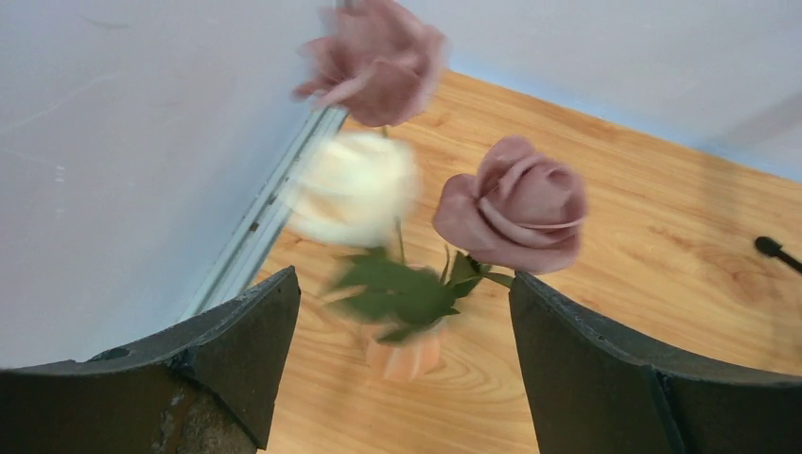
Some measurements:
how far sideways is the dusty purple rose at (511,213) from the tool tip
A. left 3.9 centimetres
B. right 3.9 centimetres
B
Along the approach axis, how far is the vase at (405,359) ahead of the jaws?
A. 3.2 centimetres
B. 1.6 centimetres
B
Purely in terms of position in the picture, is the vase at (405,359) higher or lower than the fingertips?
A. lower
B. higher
A
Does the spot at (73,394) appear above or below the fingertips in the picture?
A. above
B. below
B
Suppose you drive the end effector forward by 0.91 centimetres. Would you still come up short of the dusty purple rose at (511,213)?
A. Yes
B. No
A
